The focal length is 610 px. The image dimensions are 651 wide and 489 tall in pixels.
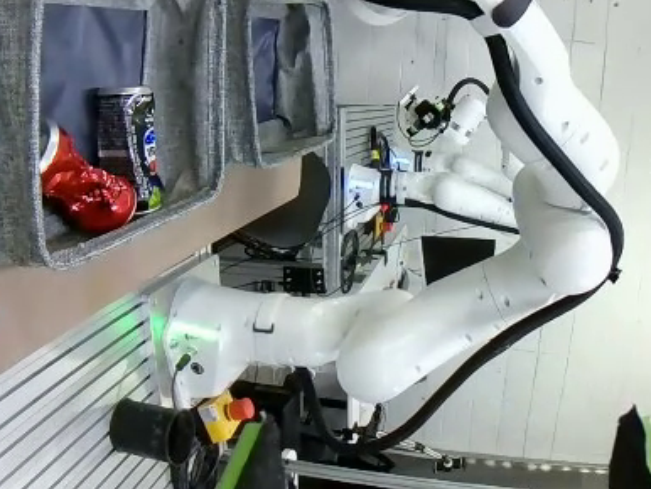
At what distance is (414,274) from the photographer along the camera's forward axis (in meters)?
3.25

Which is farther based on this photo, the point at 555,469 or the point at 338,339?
the point at 555,469

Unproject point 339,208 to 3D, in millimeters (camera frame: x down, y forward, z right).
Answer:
(-119, 2008, 46)

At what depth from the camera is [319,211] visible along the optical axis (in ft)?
5.72

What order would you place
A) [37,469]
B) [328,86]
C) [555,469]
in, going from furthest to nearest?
[555,469], [328,86], [37,469]

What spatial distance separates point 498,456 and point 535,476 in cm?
32.6

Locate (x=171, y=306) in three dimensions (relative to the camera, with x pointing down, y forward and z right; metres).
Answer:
(0.096, 0.957, -0.249)

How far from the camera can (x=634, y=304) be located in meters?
3.53

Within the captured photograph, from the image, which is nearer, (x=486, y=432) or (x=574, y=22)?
(x=574, y=22)

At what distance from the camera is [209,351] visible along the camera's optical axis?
94.3 centimetres

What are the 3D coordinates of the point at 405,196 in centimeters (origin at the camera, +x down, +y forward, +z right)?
(-17.4, 218.1, 28.5)

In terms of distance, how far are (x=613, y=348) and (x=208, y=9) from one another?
3758 millimetres

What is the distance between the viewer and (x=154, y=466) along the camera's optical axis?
0.95m

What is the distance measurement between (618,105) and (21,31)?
11.690 ft

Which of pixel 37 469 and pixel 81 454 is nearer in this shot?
pixel 37 469

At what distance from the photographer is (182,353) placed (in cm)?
94.1

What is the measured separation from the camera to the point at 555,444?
390.9cm

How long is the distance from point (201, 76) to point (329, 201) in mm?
1367

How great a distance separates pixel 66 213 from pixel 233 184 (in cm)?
37.1

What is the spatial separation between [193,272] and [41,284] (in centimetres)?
55.2

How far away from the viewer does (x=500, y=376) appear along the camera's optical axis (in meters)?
3.87

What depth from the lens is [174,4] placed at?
57.6cm

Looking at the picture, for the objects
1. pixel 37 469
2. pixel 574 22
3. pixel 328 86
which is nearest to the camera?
pixel 37 469
